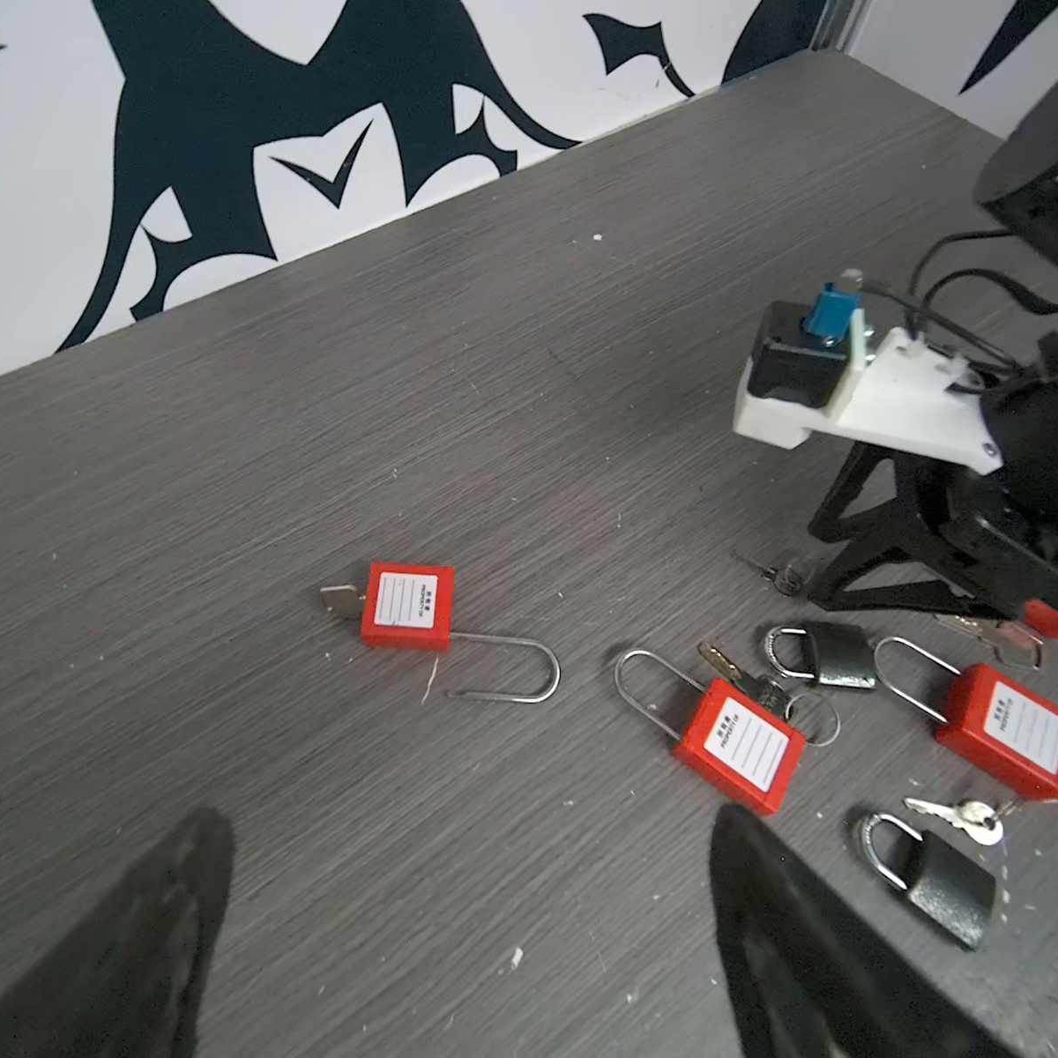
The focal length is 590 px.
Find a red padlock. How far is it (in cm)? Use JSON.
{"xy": [1001, 729], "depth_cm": 27.4}
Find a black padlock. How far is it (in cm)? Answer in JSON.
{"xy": [948, 883], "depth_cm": 25.1}
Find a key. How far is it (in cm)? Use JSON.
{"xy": [972, 817], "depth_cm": 27.2}
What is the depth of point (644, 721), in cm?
29.8
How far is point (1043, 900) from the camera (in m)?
0.258
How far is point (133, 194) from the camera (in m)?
0.409
